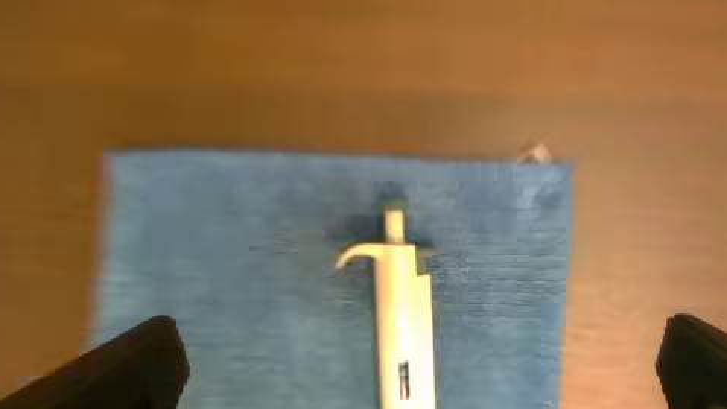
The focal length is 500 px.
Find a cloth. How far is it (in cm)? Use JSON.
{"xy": [238, 268], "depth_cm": 29.9}
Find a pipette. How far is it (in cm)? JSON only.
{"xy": [406, 330], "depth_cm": 26.8}
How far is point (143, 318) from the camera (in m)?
0.30
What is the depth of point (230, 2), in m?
0.31
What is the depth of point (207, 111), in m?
0.31
